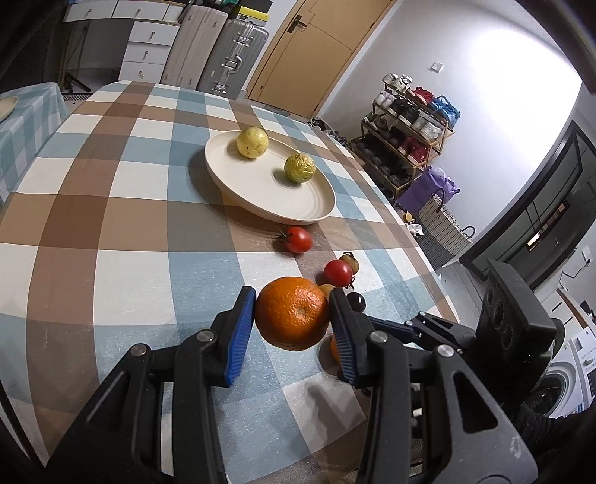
closest between the shoe rack at (x=406, y=142) and the cream plate at (x=261, y=194): cream plate
closest between the spot at (x=320, y=313) and the spot at (x=377, y=105): spot at (x=320, y=313)
closest between the spot at (x=136, y=212) and the spot at (x=388, y=356): spot at (x=388, y=356)
closest between the spot at (x=388, y=173) and the spot at (x=319, y=111): spot at (x=388, y=173)
the shoe rack at (x=406, y=142) ↔ the cream plate at (x=261, y=194) distance (cm): 185
camera depth of the spot at (x=161, y=251) (cm): 20
est. distance the spot at (x=161, y=251) to the spot at (x=377, y=105) (cm): 226
the spot at (x=388, y=356) distance from the spot at (x=388, y=173) (cm): 206
